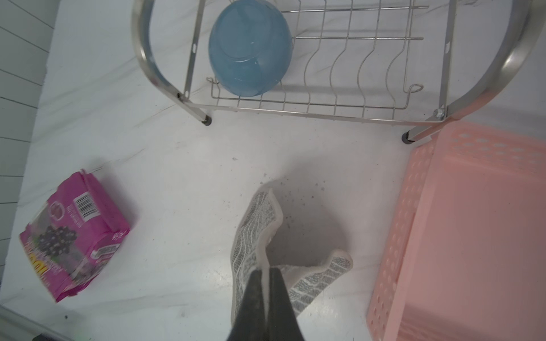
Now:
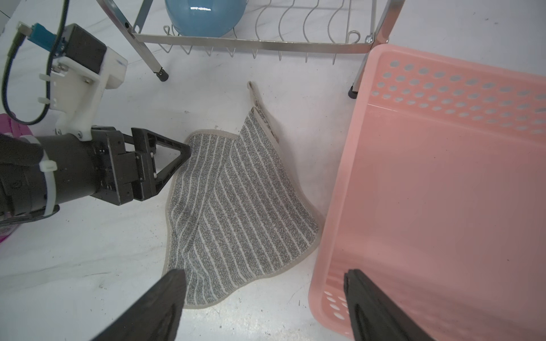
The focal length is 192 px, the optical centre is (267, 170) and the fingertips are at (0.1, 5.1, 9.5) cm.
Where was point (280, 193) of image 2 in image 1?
[332, 243]
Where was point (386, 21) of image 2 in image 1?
[472, 106]
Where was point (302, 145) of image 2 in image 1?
[352, 196]
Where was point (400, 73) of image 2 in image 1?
[475, 142]
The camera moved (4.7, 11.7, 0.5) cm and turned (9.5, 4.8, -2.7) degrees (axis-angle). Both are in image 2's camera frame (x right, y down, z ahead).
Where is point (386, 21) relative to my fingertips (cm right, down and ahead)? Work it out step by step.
In image 1: (472, 106)
Lens distortion: small
Corrected for the turn = (472, 106) rotated by (-9.5, -4.8, 2.7) degrees = (436, 152)
Parallax in y = 152 - 21 = 131 px
Pixels from centre = 152 - 170 = -18 px
Depth = (focal length * move down - pixels from centre * move ahead) / parallax = (192 * 11.7 - (-18) * 0.5) / 131 = (2246.4 - (-9)) / 131 = 2255.4 / 131 = 17.2 cm
Right of the camera: about 10.7 cm
Down from the camera: about -12.5 cm
Offset = (right, down, depth) - fingertips = (10.7, -12.5, 17.2) - (0.1, 5.1, 9.5) = (10.6, -17.6, 7.7) cm
Is that point where the fingertips would close? no
